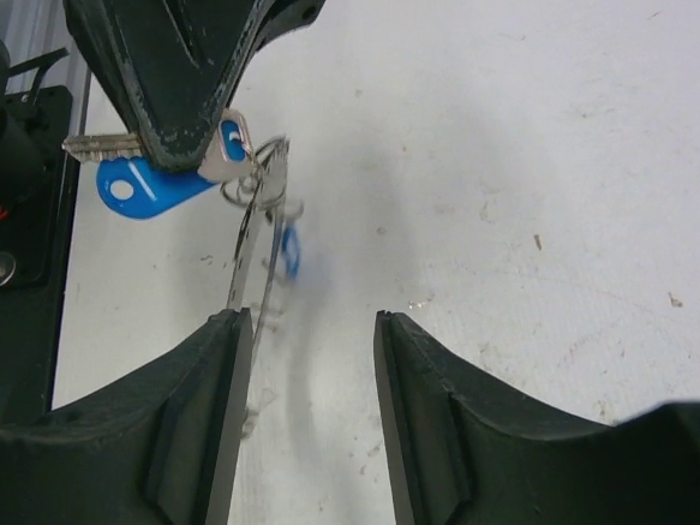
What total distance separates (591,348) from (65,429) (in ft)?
1.102

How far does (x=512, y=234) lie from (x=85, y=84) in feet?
1.307

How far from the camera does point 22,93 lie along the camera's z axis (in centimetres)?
45.3

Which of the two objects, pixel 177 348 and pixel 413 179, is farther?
pixel 413 179

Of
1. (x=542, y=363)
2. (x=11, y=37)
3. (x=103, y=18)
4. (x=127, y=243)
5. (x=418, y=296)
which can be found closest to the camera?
(x=103, y=18)

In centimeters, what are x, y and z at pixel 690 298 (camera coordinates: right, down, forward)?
(22.2, 2.4, 35.0)

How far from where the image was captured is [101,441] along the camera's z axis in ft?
0.173

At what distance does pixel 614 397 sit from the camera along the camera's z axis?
32.5 centimetres

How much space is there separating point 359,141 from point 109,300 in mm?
228

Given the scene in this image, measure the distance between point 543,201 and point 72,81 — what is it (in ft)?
1.399

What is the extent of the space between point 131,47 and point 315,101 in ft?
1.028

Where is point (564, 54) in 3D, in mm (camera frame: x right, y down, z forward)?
(183, -177, 451)

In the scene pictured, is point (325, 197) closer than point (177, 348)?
No

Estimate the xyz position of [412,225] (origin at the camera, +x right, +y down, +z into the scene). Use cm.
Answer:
(4.5, -2.7, 38.5)

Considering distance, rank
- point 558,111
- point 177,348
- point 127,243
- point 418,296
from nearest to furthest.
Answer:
point 177,348, point 418,296, point 127,243, point 558,111

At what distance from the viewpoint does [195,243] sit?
388 millimetres

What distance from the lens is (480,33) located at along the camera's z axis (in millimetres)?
468

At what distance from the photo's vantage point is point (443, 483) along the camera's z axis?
0.243 ft

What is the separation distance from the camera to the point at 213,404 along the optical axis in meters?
0.101

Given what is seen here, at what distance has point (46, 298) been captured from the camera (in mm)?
373

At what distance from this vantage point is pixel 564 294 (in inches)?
14.00

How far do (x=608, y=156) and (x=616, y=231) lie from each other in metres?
0.065

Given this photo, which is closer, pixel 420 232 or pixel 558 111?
pixel 420 232
